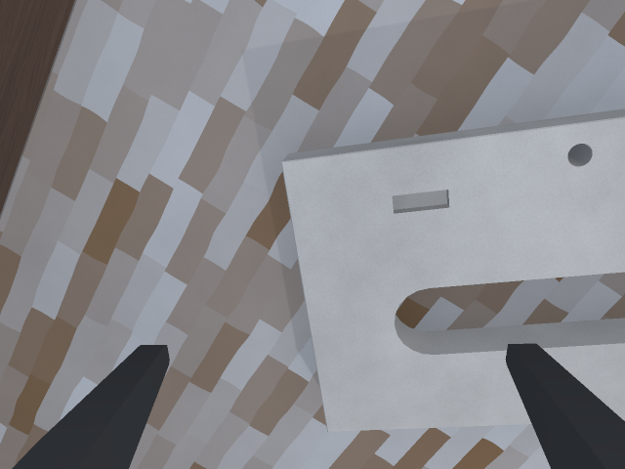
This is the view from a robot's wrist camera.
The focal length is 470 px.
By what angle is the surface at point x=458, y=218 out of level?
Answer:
0°.
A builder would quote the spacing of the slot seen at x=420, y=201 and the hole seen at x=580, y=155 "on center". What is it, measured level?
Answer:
6.5cm.
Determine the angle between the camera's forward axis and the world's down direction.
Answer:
21°.
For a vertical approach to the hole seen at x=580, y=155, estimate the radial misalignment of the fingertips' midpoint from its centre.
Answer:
10.2cm.
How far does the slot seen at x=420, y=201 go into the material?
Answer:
0.6cm.
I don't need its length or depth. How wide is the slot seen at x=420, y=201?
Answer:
0.8cm.
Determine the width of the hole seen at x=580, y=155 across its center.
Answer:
0.9cm.
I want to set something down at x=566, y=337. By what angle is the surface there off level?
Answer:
90°.
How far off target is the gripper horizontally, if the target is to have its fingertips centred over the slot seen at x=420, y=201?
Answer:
3.9cm.
